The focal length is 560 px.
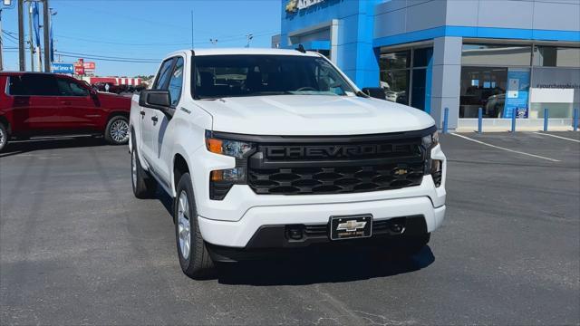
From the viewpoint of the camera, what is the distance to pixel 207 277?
454 cm

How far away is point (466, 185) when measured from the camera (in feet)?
30.9

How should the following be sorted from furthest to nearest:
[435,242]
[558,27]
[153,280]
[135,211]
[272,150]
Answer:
1. [558,27]
2. [135,211]
3. [435,242]
4. [153,280]
5. [272,150]

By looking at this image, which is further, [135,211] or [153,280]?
[135,211]

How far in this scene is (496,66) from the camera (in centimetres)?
2170

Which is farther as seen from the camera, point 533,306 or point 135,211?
point 135,211

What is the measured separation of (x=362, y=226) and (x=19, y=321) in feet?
8.03

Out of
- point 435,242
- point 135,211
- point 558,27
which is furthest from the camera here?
point 558,27

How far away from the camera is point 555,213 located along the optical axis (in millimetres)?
7355

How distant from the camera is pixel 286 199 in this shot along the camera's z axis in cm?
385

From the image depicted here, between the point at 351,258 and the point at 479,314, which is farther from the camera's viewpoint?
the point at 351,258

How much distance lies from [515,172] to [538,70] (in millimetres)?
13232

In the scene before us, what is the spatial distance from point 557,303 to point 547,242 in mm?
1858

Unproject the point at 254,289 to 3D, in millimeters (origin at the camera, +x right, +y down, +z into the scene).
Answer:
(-285, 1005, 4453)

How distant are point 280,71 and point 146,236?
2.27 metres

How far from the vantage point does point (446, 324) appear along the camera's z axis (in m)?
3.83

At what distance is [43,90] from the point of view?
14055mm

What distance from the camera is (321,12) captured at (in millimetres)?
28312

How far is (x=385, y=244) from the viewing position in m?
4.18

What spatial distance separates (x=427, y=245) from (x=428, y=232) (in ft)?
4.80

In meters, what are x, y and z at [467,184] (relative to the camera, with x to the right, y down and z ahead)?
(3.01, 0.36, 9.51)

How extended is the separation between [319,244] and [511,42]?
20.2 meters

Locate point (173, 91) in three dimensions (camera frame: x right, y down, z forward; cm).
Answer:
(-120, -74, 577)
